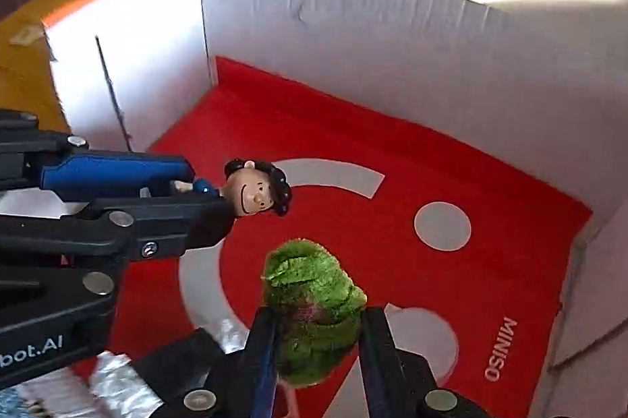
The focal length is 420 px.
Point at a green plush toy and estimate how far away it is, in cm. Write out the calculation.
Location: (314, 296)
Opposite edges: (302, 239), (329, 374)
Size in the image = sqrt((329 - 302)^2 + (374 - 239)^2) = 138 px
Real size: about 4.1 cm
Distance from the camera = focal length * real size / size in the image = 420 * 4.1 / 138 = 12.5 cm
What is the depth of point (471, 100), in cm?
19.4
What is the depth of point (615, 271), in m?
0.155
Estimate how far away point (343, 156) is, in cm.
24.4
